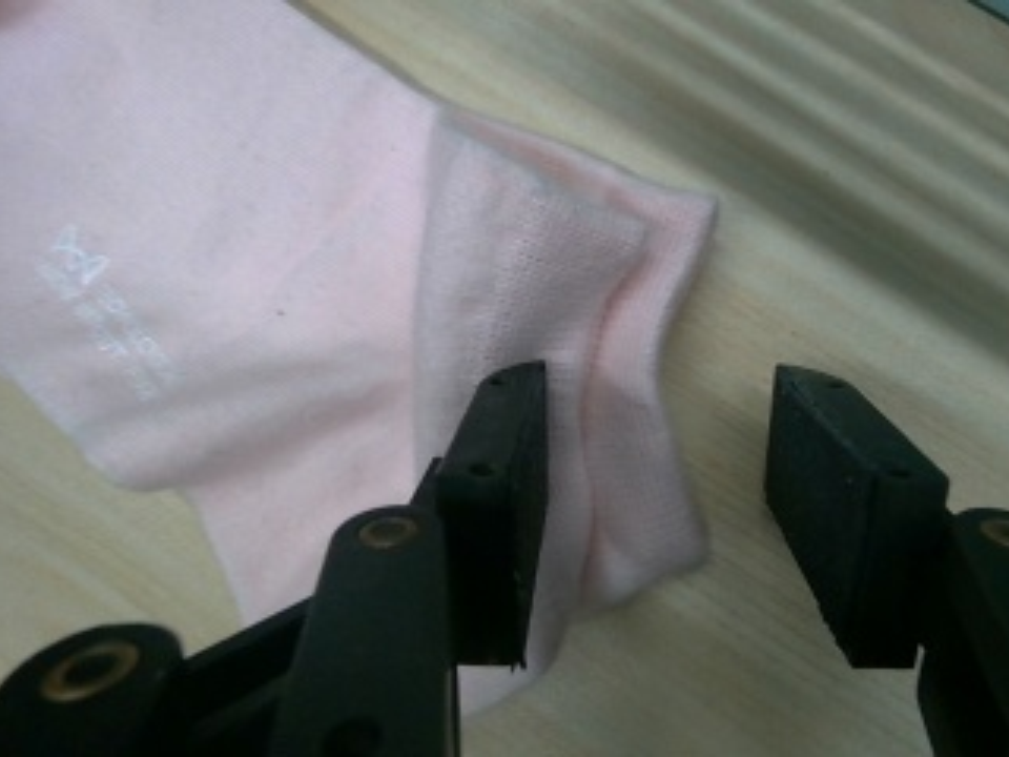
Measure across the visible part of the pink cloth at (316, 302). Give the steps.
True span ≈ 9.1 cm
Opposite edges: (209, 536), (415, 89)
Span in pixels = √((415 - 209)² + (536 - 89)²) = 492 px
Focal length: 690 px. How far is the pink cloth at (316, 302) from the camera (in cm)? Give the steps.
Distance = focal length · true span / span in pixels = 690 · 9.1 / 492 = 12.8 cm
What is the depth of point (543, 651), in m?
0.12
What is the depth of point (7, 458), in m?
0.13
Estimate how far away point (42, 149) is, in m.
0.13
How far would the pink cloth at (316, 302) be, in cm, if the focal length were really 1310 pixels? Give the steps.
Distance = focal length · true span / span in pixels = 1310 · 9.1 / 492 = 24.2 cm
